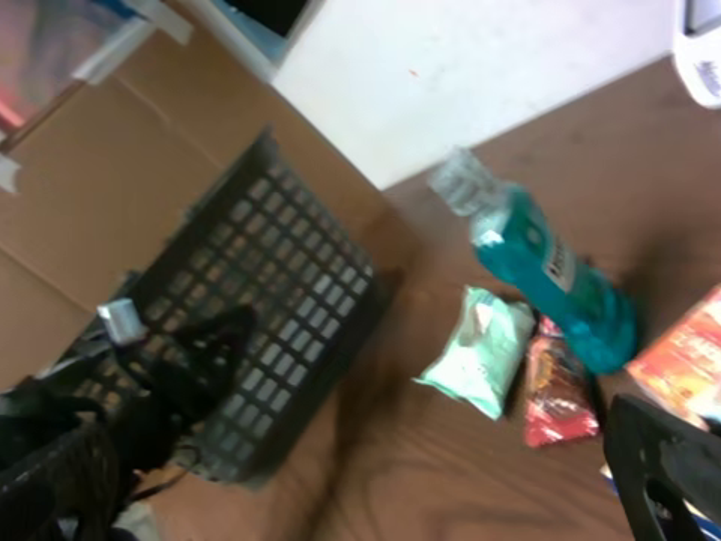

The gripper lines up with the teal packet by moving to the right.
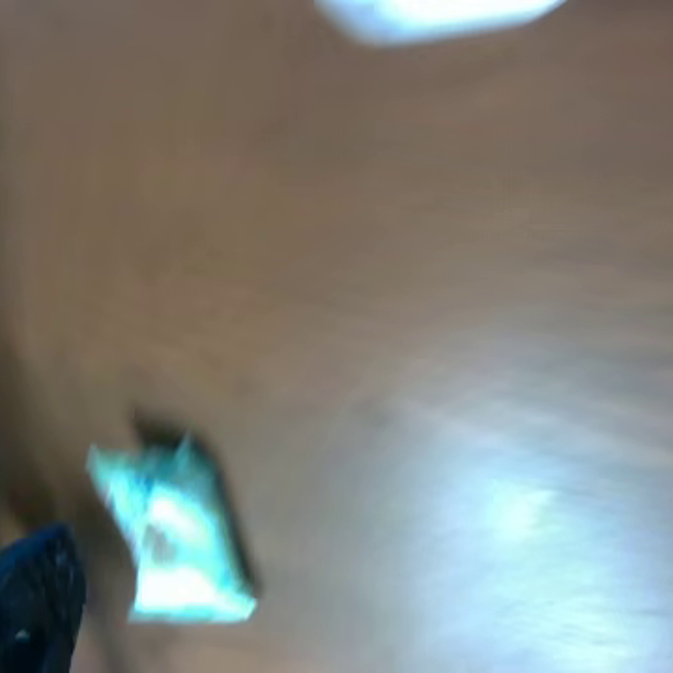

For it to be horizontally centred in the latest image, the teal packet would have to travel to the right.
